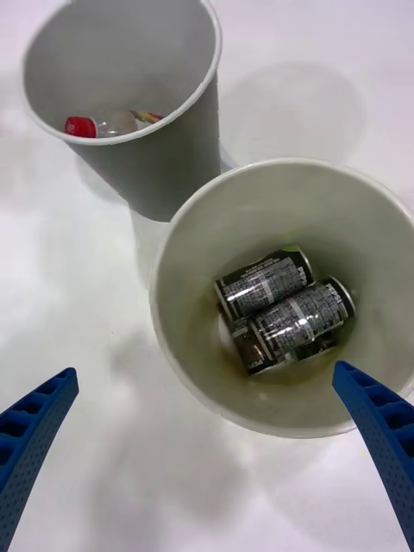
The camera sees the surface at 279,54 at a depth of fifty-seven centimetres.
Seen from the camera, the red cap at 80,126 lies at a depth of thirty-eight centimetres.
Seen from the camera, the surface at 233,266 lies at a depth of forty-one centimetres.
The distance between the camera and the surface at 101,467 comes out to forty-four centimetres.
Of the surface at 117,335 and the surface at 242,333, the one sitting further away is the surface at 117,335.
From where the picture was taken, the surface at 297,19 is about fifty-nine centimetres away.
